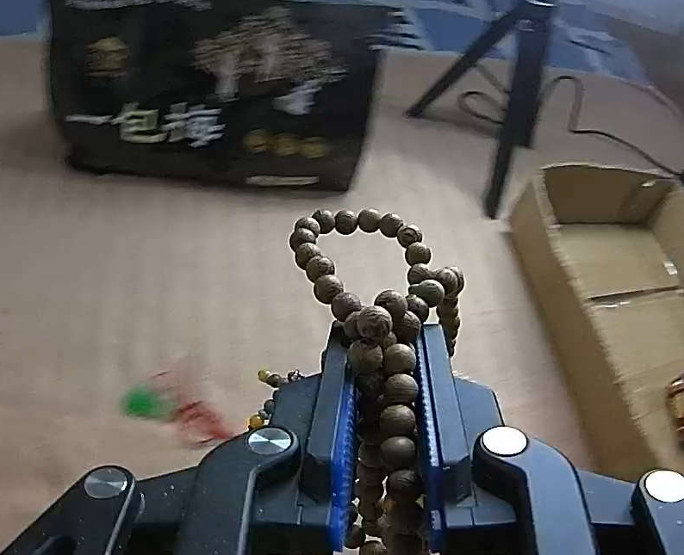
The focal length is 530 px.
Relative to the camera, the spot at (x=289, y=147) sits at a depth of 0.364 m.
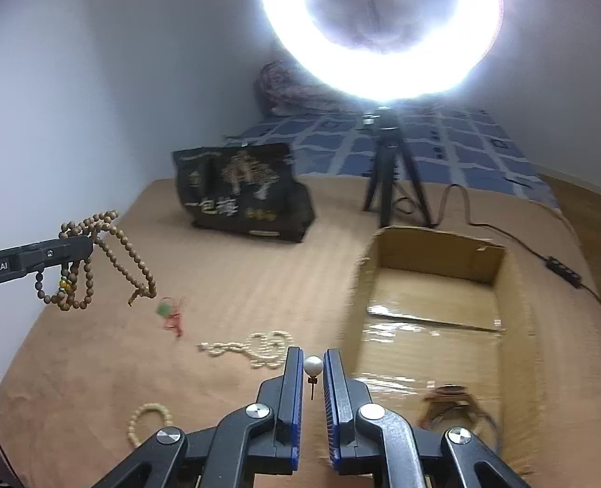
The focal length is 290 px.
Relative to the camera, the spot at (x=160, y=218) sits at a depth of 0.565 m.
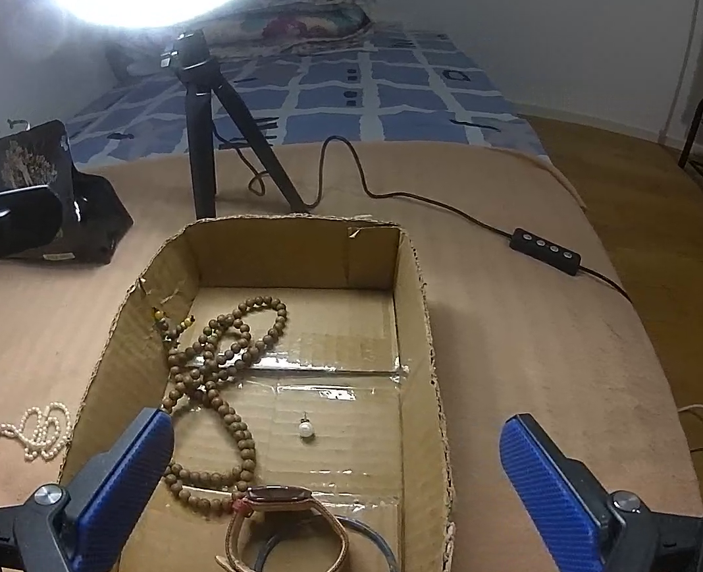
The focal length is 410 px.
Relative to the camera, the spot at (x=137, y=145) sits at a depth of 0.553 m.
